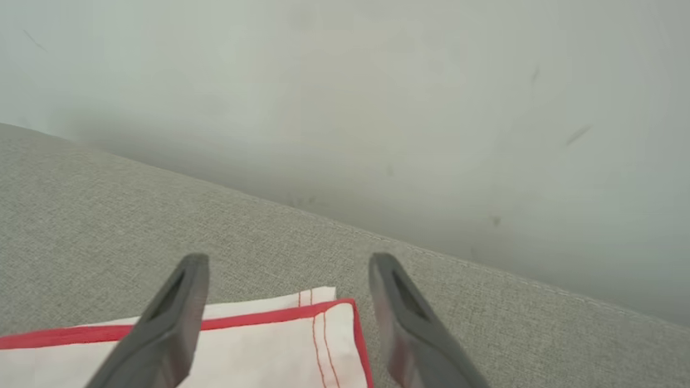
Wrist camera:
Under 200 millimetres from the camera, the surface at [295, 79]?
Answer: No.
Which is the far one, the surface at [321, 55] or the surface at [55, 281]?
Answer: The surface at [321, 55].
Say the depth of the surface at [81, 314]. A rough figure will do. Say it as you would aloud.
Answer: One hundred ninety-five millimetres.
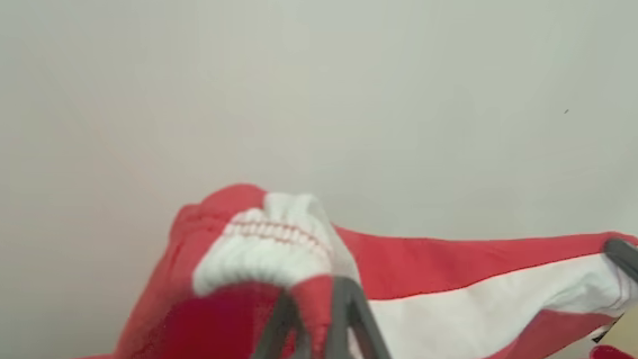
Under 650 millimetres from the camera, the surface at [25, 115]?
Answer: Yes.
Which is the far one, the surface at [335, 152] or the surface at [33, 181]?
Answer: The surface at [335, 152].
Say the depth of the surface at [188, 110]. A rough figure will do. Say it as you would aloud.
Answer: Three hundred sixty-two millimetres.
